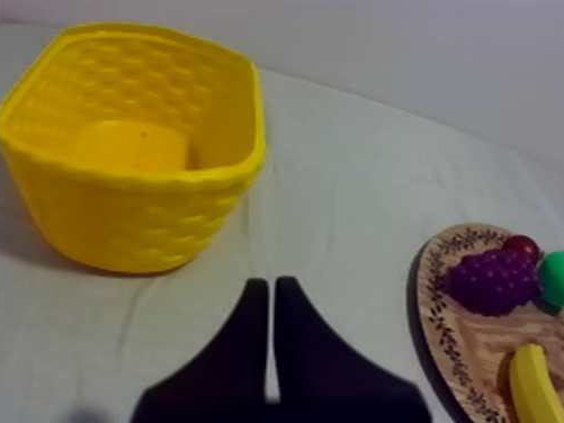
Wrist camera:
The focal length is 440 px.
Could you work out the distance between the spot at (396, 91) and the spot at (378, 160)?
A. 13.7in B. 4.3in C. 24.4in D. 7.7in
D.
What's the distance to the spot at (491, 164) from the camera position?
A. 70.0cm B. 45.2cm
A.
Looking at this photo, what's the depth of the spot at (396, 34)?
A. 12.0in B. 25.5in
B.
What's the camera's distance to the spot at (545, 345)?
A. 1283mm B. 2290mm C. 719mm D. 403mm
D.
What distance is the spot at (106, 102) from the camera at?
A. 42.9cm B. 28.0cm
A.
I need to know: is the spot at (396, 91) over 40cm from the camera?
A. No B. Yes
B.
